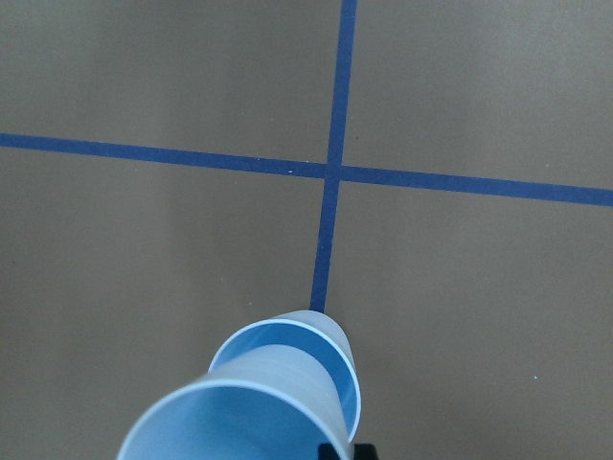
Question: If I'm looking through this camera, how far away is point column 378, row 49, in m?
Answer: 0.287 metres

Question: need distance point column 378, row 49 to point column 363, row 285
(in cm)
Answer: 15.4 centimetres

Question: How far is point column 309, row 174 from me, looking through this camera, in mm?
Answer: 295 millimetres

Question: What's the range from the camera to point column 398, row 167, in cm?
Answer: 28.5 centimetres

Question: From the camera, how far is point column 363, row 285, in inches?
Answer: 11.4 inches

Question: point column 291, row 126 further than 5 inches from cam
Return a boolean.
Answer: true

